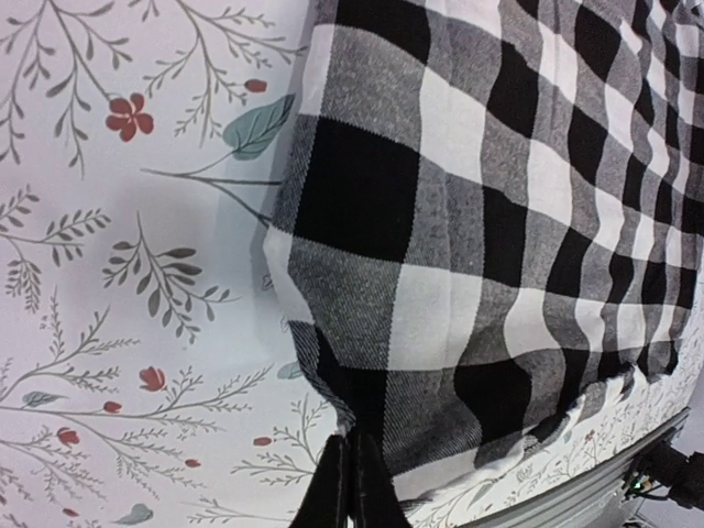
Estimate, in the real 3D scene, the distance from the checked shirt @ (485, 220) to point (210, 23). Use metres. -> 0.147
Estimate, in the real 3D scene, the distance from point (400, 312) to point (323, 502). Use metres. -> 0.097
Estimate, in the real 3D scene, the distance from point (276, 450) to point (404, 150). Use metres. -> 0.149
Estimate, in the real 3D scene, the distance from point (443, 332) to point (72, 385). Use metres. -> 0.167
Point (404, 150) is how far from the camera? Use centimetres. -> 14.1
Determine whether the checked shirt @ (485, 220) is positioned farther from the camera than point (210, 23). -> Yes.
